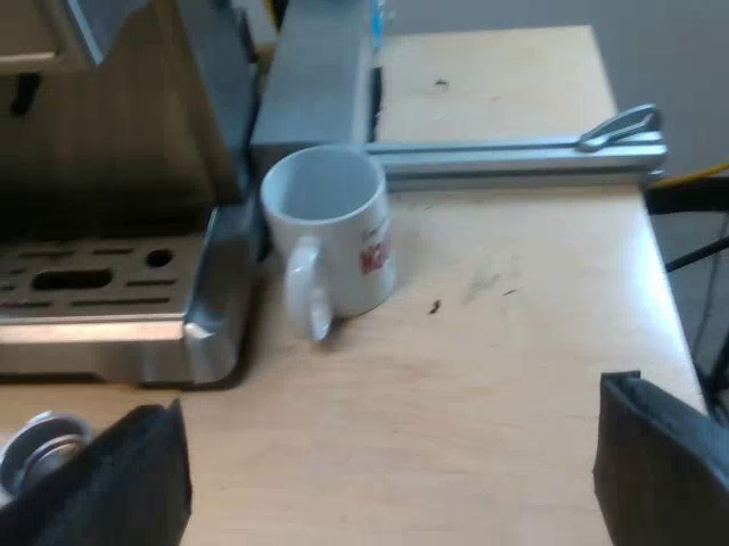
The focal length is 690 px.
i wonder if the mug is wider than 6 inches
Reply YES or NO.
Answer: NO
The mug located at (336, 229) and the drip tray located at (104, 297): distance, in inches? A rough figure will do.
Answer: 6 inches
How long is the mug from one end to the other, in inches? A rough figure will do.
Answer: 5 inches
